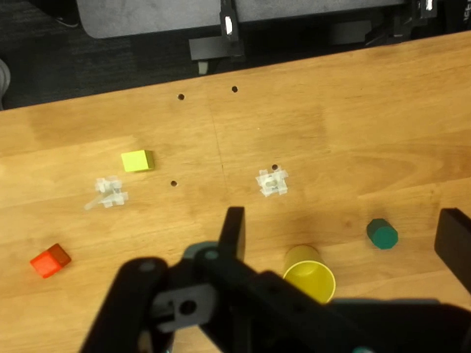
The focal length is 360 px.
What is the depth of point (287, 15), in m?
0.448
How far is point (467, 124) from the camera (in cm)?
54.9
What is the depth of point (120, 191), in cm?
56.1
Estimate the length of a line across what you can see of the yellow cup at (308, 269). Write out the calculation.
True size ≈ 8.7 cm
Opposite edges: (286, 255), (335, 288)
Size in the image = √((335 - 286)² + (288 - 255)²) = 59 px
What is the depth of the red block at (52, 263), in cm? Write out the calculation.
True size ≈ 3.6 cm
Opposite edges: (44, 251), (57, 271)
Size in the image = √((57 - 44)² + (271 - 251)²) = 24 px
Depth = focal length × true size / size in the image = 360 × 3.6 / 24 = 54.0 cm
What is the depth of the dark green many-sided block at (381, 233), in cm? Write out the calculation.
True size ≈ 4.9 cm
Opposite edges: (370, 222), (393, 246)
Size in the image = √((393 - 370)² + (246 - 222)²) = 33 px
Depth = focal length × true size / size in the image = 360 × 4.9 / 33 = 53.5 cm
